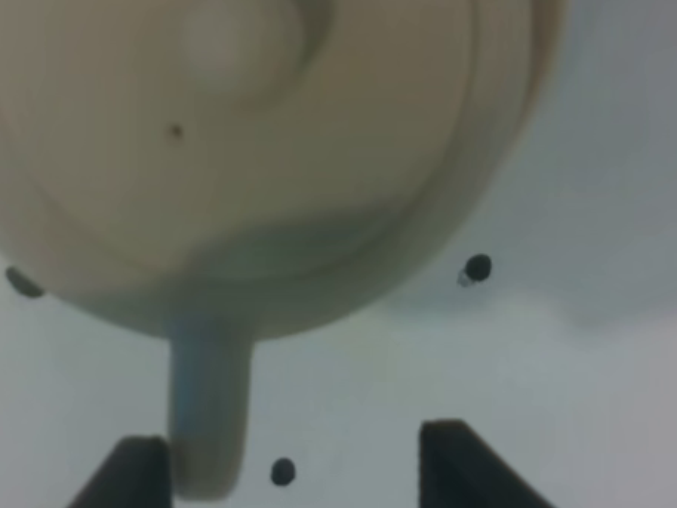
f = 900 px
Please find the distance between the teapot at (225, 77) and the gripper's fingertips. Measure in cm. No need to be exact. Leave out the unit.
7
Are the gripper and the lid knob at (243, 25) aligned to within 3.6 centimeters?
No
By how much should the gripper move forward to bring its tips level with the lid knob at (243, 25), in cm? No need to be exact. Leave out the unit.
6
